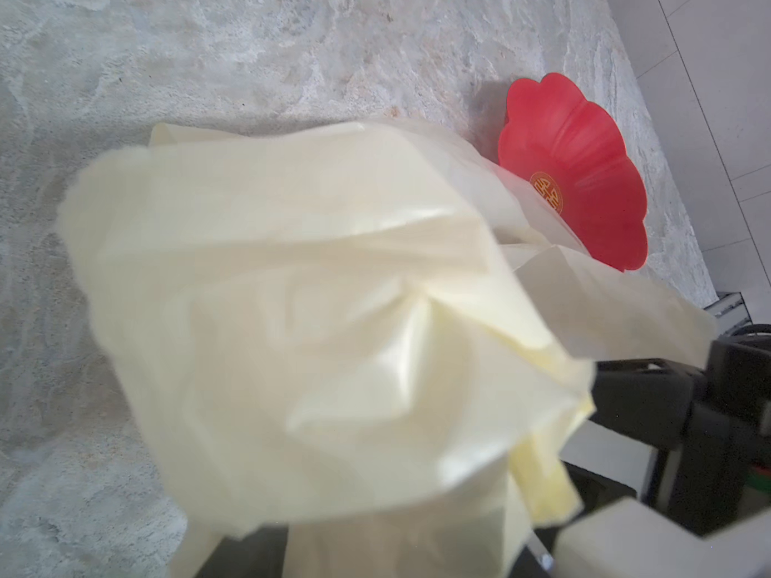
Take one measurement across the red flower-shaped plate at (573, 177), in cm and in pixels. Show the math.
Real span: about 24.9 cm
Edges: (507, 93), (645, 230)
Apparent span = sqrt((645 - 507)^2 + (230 - 93)^2) = 194 px
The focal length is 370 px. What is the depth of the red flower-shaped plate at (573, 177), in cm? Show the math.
Depth = focal length * real span / apparent span = 370 * 24.9 / 194 = 47.5 cm
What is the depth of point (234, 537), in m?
0.07
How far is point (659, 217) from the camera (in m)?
0.60
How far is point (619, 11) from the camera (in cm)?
72.7
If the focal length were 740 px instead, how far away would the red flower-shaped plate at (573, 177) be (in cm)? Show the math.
Depth = focal length * real span / apparent span = 740 * 24.9 / 194 = 95.0 cm
